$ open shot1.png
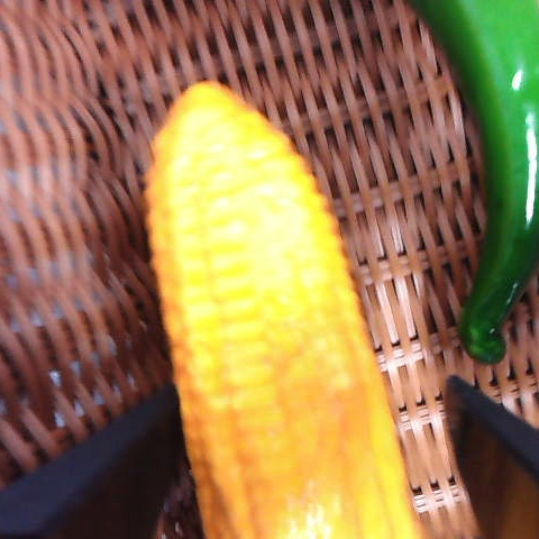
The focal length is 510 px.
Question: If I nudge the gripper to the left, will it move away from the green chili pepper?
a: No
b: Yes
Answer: b

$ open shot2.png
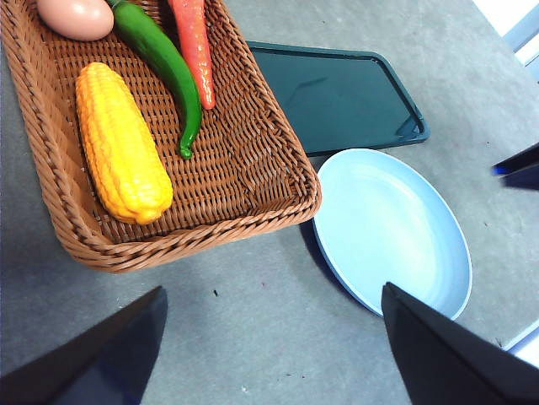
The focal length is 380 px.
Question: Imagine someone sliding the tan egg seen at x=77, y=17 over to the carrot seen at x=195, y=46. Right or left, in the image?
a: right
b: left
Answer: a

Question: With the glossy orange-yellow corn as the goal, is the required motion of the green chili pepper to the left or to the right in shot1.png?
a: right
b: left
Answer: b

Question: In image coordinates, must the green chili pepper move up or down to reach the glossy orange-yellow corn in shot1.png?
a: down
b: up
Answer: a

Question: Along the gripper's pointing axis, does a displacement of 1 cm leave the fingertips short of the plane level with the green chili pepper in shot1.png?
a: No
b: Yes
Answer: b

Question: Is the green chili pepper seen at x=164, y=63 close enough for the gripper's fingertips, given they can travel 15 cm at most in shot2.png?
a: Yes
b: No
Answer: b

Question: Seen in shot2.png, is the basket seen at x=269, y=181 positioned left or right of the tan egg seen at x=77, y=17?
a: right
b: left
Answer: a

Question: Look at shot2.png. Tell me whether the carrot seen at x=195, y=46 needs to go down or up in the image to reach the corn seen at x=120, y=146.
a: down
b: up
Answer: a

